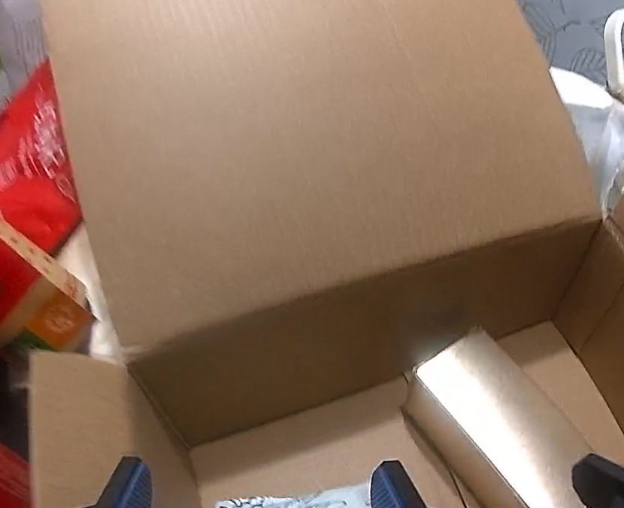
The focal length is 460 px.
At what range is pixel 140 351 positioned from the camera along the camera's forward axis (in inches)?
6.09

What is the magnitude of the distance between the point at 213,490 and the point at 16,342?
0.381 ft

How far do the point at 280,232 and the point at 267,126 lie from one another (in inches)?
1.64

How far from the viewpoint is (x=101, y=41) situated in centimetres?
16.4

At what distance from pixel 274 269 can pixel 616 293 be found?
0.583 feet

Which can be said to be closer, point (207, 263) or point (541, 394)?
point (207, 263)

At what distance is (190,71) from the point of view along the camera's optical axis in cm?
16.9

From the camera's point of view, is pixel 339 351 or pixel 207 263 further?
pixel 339 351

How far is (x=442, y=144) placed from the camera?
18.5 centimetres

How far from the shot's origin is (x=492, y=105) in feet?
0.631

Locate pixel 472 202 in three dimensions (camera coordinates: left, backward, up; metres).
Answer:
(-0.067, -0.185, 0.023)

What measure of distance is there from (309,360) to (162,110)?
119 millimetres

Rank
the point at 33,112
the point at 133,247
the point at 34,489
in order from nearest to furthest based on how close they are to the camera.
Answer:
the point at 34,489 < the point at 133,247 < the point at 33,112

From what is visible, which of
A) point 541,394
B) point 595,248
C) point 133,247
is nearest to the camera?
point 133,247

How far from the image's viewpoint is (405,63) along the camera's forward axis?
18.6 cm

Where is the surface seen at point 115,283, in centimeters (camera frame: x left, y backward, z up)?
(7.0, -15.5, -0.9)

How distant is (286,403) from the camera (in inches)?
8.34

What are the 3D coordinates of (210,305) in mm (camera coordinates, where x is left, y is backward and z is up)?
(36, -161, -18)

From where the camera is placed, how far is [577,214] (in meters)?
0.198

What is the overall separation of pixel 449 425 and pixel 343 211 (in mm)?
103

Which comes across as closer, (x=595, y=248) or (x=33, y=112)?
(x=595, y=248)

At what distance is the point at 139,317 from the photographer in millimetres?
156

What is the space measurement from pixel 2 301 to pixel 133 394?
6.7 cm
